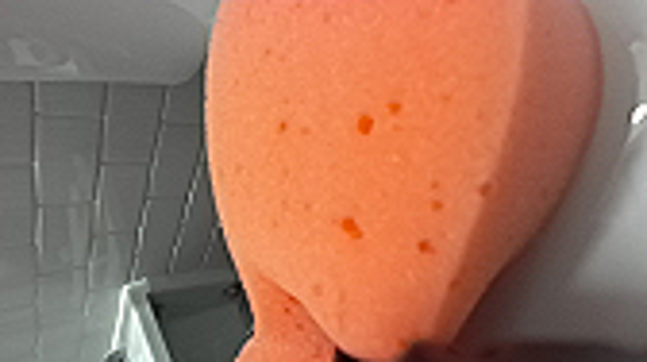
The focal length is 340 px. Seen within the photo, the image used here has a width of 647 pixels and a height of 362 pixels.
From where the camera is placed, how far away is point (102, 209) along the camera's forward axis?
576 mm

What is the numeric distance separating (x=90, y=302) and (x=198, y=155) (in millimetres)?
392

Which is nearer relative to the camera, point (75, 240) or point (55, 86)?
point (55, 86)

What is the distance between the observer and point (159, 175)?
0.597m

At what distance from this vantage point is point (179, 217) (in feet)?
2.239

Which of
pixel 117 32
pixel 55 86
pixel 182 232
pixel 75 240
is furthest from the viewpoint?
pixel 182 232

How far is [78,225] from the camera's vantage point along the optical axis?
22.41 inches

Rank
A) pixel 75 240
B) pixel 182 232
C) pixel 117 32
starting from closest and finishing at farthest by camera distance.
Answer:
1. pixel 117 32
2. pixel 75 240
3. pixel 182 232

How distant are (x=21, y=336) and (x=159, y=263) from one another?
27.3cm

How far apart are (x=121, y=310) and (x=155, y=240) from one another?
19.8 cm

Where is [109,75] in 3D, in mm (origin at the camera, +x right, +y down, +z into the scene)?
(-195, -104, 319)

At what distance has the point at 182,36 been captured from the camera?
31.1 centimetres

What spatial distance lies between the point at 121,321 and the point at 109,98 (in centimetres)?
52.7

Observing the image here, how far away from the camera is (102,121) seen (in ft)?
1.606

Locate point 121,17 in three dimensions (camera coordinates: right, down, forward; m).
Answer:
(-0.159, -0.138, 0.276)

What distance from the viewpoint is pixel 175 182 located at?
62.6 cm

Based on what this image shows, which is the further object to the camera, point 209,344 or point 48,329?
point 209,344

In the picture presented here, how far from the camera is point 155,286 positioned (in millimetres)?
741

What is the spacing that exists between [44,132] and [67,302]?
38.0 cm

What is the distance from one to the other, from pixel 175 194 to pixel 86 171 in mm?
155

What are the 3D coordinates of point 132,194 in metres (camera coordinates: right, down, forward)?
(-0.320, 0.018, 0.591)

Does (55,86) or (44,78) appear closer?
(44,78)

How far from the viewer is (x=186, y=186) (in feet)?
2.115
